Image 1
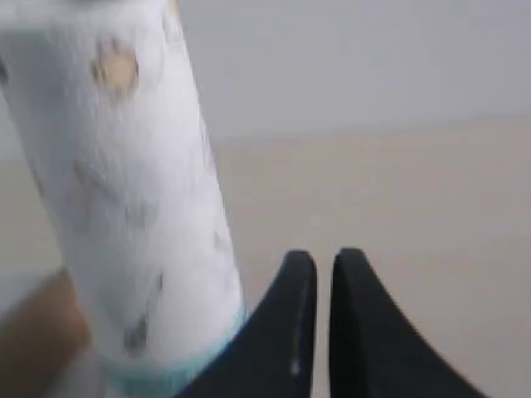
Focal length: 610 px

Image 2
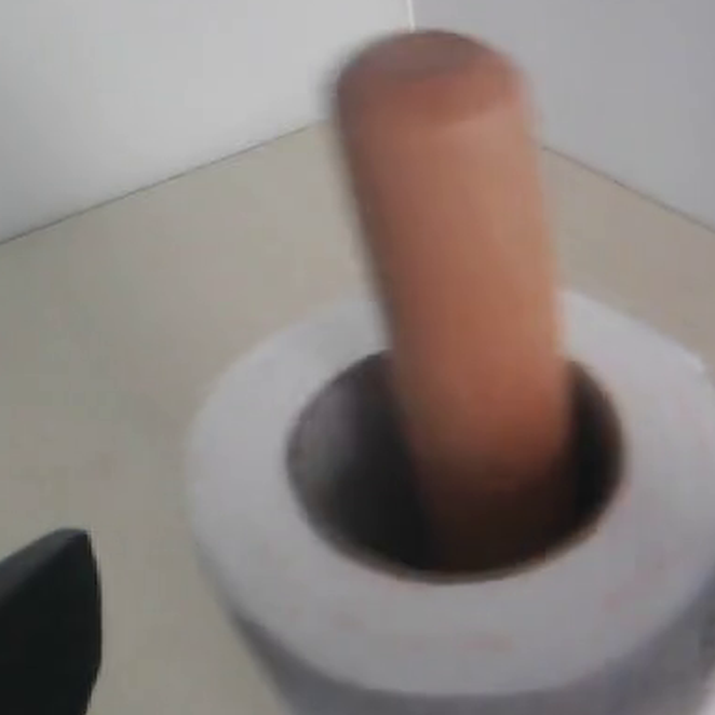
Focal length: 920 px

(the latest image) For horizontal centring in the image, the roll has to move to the left.
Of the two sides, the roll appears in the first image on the left.
